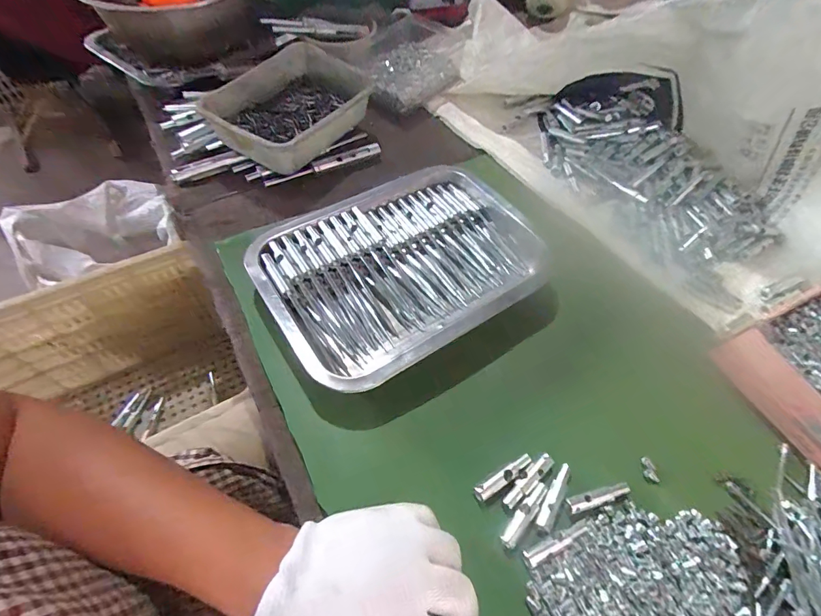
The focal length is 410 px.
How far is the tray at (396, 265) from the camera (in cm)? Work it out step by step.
Endpoints: (285, 340), (512, 205)
True size ≈ 25.4 cm
Size in pixels = √((512 − 285)² + (340 − 205)²) = 264 px
Distance from the camera = focal length × true size ÷ size in pixels = 410 × 25.4 ÷ 264 = 39.4 cm
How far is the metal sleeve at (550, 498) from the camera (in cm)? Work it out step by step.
Endpoints: (567, 463), (540, 533)
True size ≈ 5.5 cm
Size in pixels = √((567 − 540)² + (533 − 463)²) = 75 px
Distance from the camera = focal length × true size ÷ size in pixels = 410 × 5.5 ÷ 75 = 30.1 cm
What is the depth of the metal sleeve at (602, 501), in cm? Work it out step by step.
Endpoints: (568, 509), (630, 489)
True size ≈ 4.8 cm
Size in pixels = √((630 − 568)² + (509 − 489)²) = 65 px
Distance from the camera = focal length × true size ÷ size in pixels = 410 × 4.8 ÷ 65 = 30.3 cm
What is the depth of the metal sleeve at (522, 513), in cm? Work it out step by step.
Endpoints: (545, 483), (504, 547)
True size ≈ 5.4 cm
Size in pixels = √((545 − 504)² + (547 − 483)²) = 76 px
Distance from the camera = focal length × true size ÷ size in pixels = 410 × 5.4 ÷ 76 = 29.1 cm
